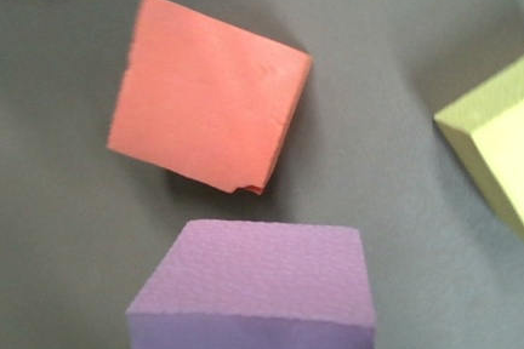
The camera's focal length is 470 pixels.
<question>Is the width of the orange foam cube seen at (210, 92) under 0.03 meters? Yes or no?</question>
<answer>No.</answer>
<question>The orange foam cube seen at (210, 92) is where the lilac-pink foam cube seen at (254, 320) needs to go. Does it have to move closer to the camera or farther from the camera?</question>
<answer>farther</answer>
